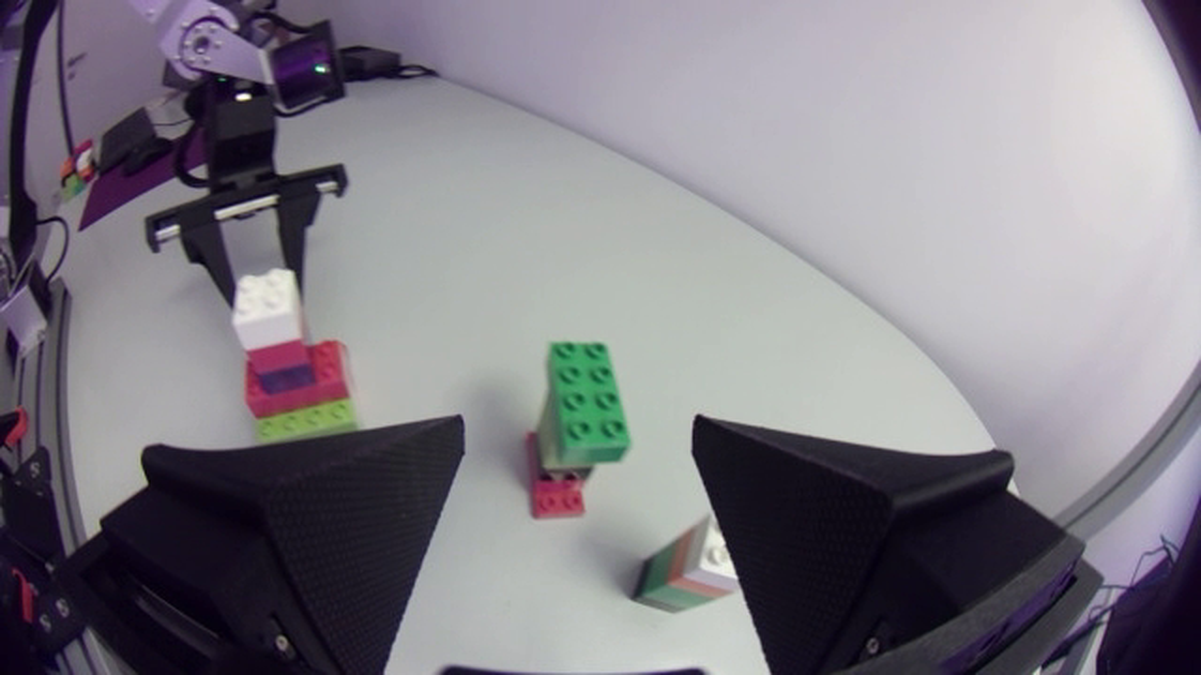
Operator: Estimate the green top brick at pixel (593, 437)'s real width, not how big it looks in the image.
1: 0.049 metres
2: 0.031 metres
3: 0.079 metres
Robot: 2: 0.031 metres
